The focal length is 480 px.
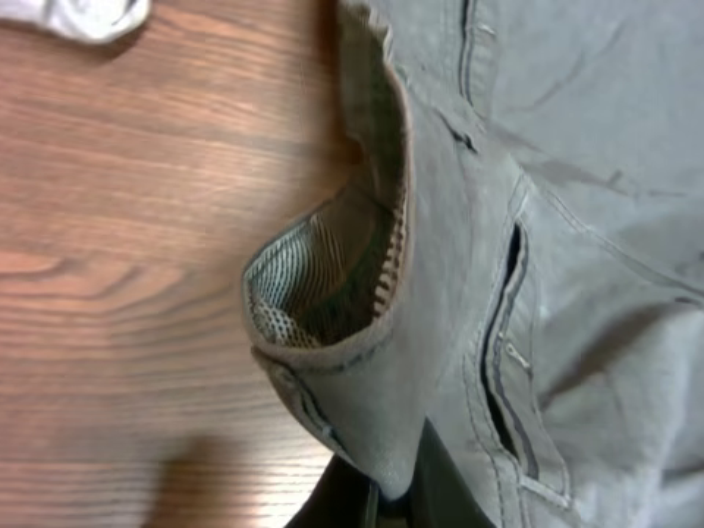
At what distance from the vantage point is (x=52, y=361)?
0.971 ft

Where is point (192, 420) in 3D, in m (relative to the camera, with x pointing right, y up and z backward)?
(-0.100, -0.099, -0.311)

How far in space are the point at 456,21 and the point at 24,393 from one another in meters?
0.358

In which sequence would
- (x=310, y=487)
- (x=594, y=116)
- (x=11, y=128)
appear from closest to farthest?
(x=11, y=128) < (x=310, y=487) < (x=594, y=116)

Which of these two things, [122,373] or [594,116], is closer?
[122,373]

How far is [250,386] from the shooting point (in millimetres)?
316

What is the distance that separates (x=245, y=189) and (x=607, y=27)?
0.300 m

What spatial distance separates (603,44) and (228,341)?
35.3cm

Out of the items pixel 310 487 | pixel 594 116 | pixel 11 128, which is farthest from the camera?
pixel 594 116

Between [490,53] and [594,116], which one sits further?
[594,116]

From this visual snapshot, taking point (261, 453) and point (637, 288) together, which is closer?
point (261, 453)

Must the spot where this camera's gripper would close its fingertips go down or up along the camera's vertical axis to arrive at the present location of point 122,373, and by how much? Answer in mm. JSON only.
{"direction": "down", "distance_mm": 33}

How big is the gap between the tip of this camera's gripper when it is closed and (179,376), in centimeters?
24.6

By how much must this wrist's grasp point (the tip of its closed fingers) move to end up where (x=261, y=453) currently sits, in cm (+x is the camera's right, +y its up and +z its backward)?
(-6.6, -9.1, -22.4)

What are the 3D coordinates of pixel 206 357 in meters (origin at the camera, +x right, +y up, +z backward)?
(-0.092, -0.059, -0.312)

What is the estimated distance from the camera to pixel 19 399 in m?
0.294

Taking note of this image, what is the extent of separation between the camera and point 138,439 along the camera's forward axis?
12.01 inches

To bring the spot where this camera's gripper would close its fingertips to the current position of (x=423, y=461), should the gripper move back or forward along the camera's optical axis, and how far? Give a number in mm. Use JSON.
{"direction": "back", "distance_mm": 25}

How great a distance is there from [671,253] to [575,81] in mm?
161

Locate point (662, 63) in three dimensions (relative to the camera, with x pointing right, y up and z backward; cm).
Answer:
(25.0, 16.2, -36.1)

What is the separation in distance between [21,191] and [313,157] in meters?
0.170

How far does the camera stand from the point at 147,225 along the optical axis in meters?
0.304

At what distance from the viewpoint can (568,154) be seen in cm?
35.0

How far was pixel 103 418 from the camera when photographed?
30.1 cm

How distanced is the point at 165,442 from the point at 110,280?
4.15 inches

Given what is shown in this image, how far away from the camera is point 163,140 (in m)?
0.305

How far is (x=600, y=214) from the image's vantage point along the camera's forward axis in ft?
1.161
